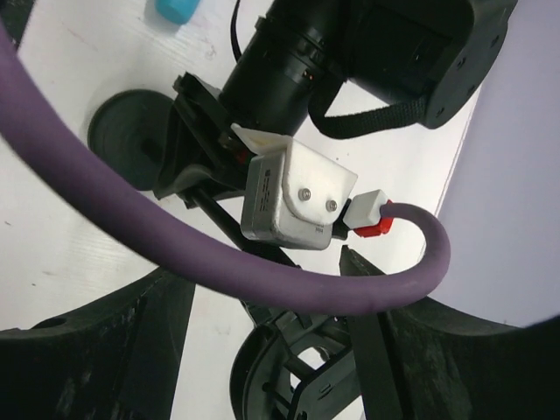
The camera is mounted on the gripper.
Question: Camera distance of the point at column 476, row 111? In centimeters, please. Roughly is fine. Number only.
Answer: 72

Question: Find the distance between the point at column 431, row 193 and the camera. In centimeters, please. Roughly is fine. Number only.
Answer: 69

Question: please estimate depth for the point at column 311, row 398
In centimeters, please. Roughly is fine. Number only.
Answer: 19

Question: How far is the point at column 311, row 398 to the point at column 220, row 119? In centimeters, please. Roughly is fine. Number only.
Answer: 17

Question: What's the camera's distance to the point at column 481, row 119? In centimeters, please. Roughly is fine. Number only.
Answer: 71

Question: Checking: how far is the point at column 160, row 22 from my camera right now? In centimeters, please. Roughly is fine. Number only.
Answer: 38

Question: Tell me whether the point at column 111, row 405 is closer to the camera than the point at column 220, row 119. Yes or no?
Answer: Yes.

